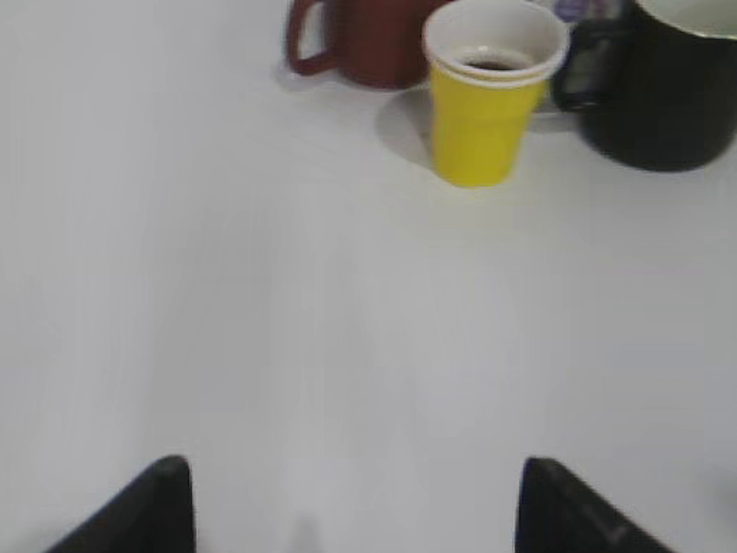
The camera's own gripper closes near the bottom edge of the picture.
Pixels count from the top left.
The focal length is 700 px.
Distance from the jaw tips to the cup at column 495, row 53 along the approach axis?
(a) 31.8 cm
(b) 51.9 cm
a
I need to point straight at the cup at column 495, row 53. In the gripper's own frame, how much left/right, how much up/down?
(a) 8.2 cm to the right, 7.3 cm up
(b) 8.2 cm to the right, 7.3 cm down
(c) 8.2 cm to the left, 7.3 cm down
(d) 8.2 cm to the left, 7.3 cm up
a
